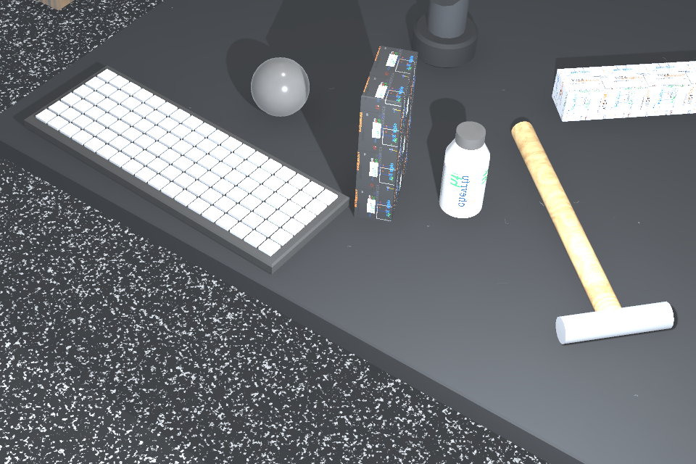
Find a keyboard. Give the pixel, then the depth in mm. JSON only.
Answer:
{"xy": [190, 167], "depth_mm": 1300}

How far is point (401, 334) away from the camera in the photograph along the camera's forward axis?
1.163m

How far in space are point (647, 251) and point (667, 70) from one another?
0.870ft

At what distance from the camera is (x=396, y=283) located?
1210mm

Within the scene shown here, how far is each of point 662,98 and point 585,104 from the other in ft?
0.301

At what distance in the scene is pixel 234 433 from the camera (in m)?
1.998

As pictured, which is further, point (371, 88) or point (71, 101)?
point (71, 101)

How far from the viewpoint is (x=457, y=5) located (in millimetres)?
1416

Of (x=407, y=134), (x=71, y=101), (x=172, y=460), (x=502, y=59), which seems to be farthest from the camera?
(x=172, y=460)

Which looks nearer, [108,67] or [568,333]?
[568,333]

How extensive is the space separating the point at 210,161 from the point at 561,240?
382mm

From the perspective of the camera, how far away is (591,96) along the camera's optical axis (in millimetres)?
1378

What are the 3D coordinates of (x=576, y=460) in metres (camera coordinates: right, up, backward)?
(0.203, -0.203, -1.073)

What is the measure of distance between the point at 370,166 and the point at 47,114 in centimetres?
38.6

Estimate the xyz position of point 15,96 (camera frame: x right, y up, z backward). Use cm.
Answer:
(-71.3, 29.0, -259.1)

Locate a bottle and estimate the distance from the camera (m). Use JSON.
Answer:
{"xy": [465, 172], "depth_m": 1.234}

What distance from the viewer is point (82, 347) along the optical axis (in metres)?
2.114

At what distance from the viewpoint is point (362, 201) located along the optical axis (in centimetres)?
125.6

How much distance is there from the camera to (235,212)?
1.249m
